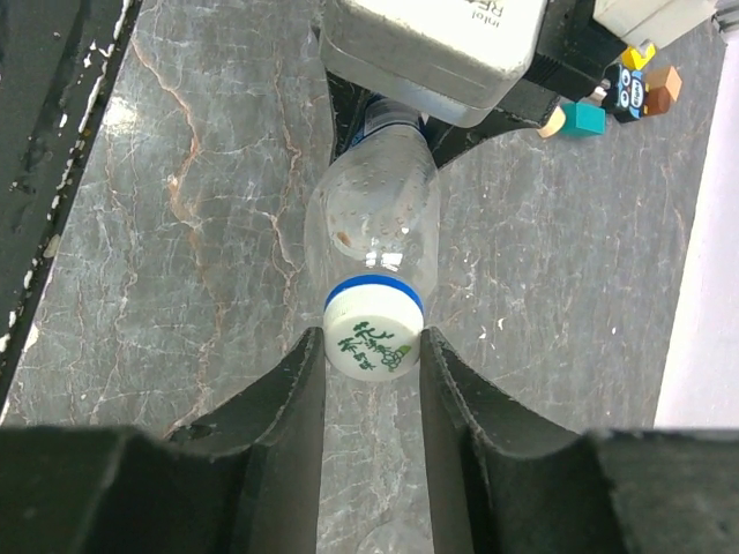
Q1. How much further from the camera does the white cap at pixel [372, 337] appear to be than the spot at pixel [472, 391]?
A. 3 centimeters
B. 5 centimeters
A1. B. 5 centimeters

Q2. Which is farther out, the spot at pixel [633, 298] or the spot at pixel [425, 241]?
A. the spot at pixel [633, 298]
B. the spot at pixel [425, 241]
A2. A. the spot at pixel [633, 298]

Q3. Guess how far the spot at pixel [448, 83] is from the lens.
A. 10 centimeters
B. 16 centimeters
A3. A. 10 centimeters

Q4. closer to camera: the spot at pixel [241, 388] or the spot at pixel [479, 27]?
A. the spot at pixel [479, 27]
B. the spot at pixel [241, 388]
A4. A. the spot at pixel [479, 27]

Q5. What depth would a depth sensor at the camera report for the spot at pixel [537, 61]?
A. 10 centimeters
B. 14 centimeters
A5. A. 10 centimeters

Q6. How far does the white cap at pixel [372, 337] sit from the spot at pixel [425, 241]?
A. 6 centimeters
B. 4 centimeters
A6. B. 4 centimeters

